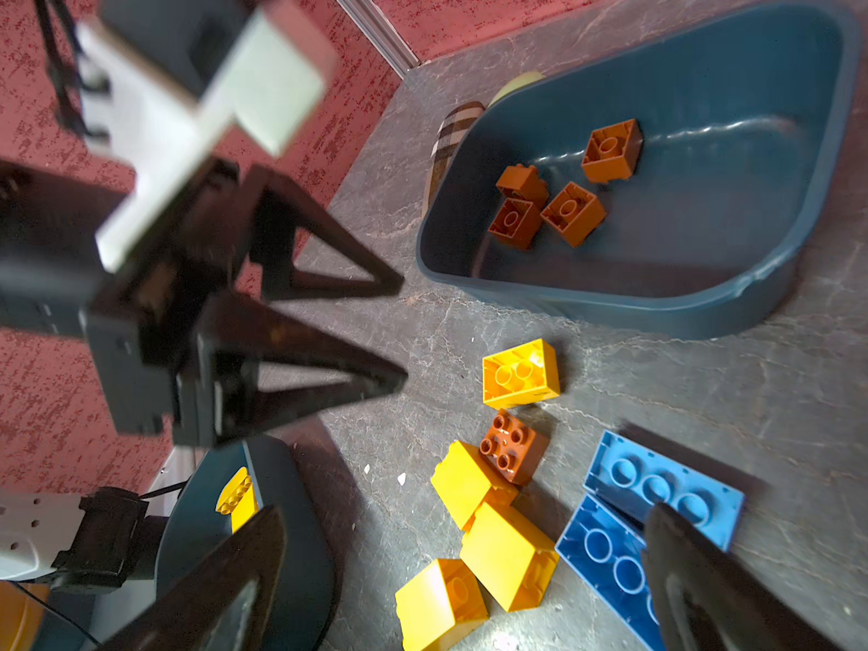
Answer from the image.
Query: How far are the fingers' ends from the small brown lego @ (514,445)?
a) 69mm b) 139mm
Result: b
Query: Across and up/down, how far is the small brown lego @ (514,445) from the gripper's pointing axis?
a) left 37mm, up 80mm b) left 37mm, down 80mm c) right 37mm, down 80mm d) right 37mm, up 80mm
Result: c
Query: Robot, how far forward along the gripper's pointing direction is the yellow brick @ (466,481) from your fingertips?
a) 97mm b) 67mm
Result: a
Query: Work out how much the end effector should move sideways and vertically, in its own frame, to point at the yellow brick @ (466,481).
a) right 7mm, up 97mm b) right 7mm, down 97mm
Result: b
